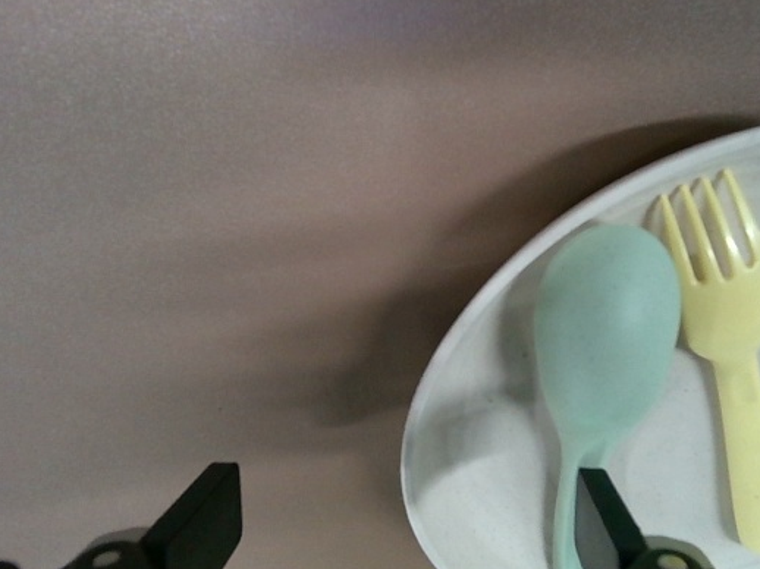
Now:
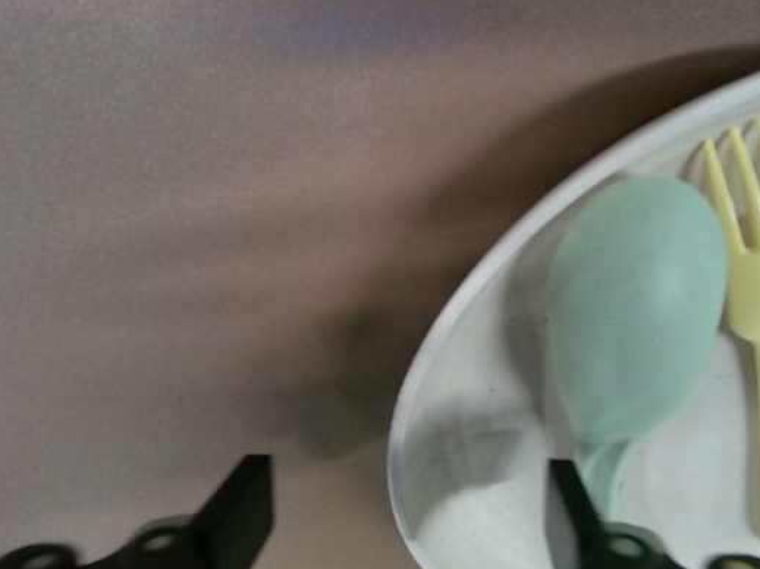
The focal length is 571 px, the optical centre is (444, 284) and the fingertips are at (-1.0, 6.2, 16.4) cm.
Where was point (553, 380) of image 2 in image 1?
[541, 391]
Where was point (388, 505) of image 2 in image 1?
[400, 499]
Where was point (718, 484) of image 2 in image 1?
[691, 488]
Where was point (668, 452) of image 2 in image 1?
[643, 457]
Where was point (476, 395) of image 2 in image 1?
[476, 406]
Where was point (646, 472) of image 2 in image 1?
[626, 477]
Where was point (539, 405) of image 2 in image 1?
[531, 414]
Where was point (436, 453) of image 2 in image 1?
[441, 454]
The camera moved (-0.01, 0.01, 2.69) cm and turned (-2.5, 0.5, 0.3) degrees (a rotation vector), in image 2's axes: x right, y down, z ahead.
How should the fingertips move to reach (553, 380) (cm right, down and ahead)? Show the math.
Same point in image 1: (541, 391)
Lens distortion: small, but the parallax is too slight for a reliable depth
Estimated depth ≈ 15.5 cm
Right of the camera = (x - centre x) · depth / focal length = (553 - 444) · 15.5 / 571 = 3.0 cm
Down from the camera = (y - centre y) · depth / focal length = (380 - 284) · 15.5 / 571 = 2.6 cm
From the fingertips = (right, down, depth) - fingertips = (3.0, 2.6, 15.5) - (-1.0, 6.2, 16.4) = (4.0, -3.6, -0.9) cm
Between the fingers? no
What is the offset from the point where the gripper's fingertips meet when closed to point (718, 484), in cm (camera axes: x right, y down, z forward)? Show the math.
Same point in image 1: (691, 488)
Lens distortion: small
With the camera's turn undone = (691, 488) rotated by (2.5, -0.5, -0.3) degrees = (683, 458)
Parallax in x = 683 - 718 = -35 px
Pixels from centre = 683 - 444 = 239 px
Depth = (focal length · move right - pixels from centre · move ahead) / parallax = (571 · (-0.01) - 239 · 2.69) / (-35) = (-5.71 - 642.91) / (-35) = -648.62 / (-35) = 18.5 cm
Right of the camera = (x - centre x) · depth / focal length = (718 - 444) · 18.5 / 571 = 8.9 cm
Down from the camera = (y - centre y) · depth / focal length = (484 - 284) · 18.5 / 571 = 6.5 cm
From the fingertips = (right, down, depth) - fingertips = (8.9, 6.5, 18.5) - (-1.0, 6.2, 16.4) = (9.9, 0.3, 2.1) cm
Between the fingers? no
